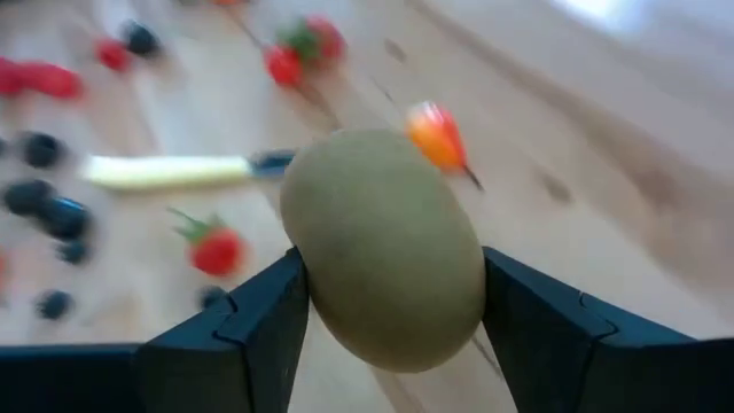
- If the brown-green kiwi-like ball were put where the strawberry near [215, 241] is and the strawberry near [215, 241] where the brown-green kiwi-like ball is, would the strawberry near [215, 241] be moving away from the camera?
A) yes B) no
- B
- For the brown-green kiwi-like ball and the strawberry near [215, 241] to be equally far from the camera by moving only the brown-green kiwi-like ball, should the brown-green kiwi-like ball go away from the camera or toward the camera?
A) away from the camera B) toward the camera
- A
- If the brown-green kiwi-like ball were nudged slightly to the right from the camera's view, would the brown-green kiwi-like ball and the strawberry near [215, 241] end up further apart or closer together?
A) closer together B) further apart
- B
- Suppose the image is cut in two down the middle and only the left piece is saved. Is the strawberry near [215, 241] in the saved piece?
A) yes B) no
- A
